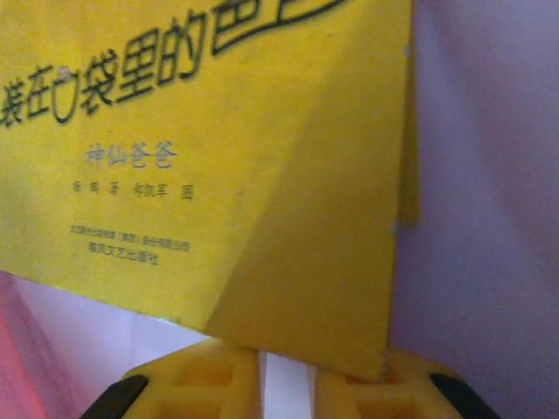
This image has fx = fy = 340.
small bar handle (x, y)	not in this picture
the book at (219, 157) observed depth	7.6cm
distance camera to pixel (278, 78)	6.9cm
